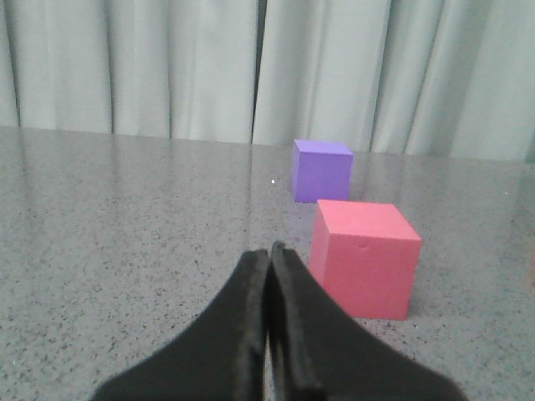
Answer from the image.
Align with the pink-red cube near (364, 248): left or right? Answer in a sentence.
=> To bring the tool in line with the pink-red cube near (364, 248), nudge it right.
Along the gripper's axis, how far is the pink-red cube near (364, 248) ahead of the jaws? Answer in a sentence.
=> The approach depth from the fingertips to the pink-red cube near (364, 248) is about 14 cm.
How far does the hand have to reach forward to get level with the purple cube near (322, 163)? Answer in a sentence.
=> To be level with the purple cube near (322, 163), the gripper must still advance 34 cm.
Please report the left/right offset of the purple cube near (322, 163) from the gripper. Answer in a sentence.
=> To be in line with the purple cube near (322, 163), the fingertips should slide 7 cm to the right.
